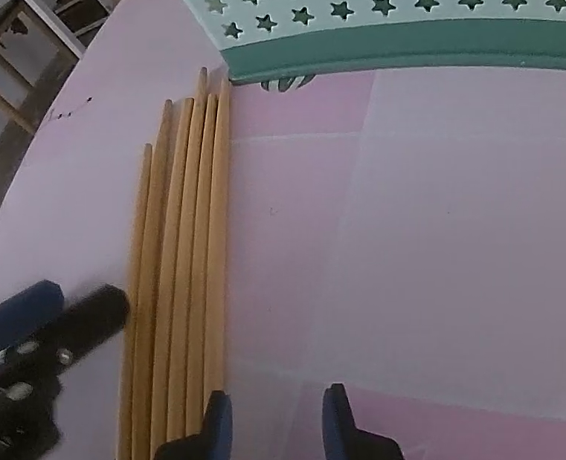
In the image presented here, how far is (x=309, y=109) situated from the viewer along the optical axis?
20.4cm

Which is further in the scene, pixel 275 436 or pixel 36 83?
pixel 36 83

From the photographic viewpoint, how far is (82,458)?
0.152 m

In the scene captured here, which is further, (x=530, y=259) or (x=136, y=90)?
(x=136, y=90)

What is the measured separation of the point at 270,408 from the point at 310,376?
0.054 ft

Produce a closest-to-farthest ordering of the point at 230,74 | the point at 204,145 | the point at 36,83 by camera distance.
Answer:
the point at 204,145
the point at 230,74
the point at 36,83

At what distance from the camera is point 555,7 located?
14.5 centimetres

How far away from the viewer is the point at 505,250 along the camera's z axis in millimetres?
136

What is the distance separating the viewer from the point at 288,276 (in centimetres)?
16.1

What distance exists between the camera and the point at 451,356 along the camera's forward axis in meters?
0.125

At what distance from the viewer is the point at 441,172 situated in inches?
6.31

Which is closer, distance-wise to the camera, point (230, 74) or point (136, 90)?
point (230, 74)

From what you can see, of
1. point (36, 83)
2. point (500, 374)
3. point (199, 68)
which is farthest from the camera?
point (36, 83)

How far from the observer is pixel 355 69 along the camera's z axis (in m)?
0.206

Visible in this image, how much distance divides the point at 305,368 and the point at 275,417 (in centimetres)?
1.8

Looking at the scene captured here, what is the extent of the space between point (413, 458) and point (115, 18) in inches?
17.17

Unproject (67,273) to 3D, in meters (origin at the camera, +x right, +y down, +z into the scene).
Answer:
(-0.109, 0.019, 0.213)

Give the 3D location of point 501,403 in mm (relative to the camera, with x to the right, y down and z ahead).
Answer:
(62, 47, 112)

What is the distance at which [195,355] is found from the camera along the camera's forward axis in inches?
6.07

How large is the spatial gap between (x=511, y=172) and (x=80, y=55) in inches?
60.17

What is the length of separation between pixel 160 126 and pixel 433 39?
0.144 metres

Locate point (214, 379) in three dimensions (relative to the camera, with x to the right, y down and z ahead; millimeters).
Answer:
(-23, 50, 147)

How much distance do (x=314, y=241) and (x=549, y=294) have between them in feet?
0.274
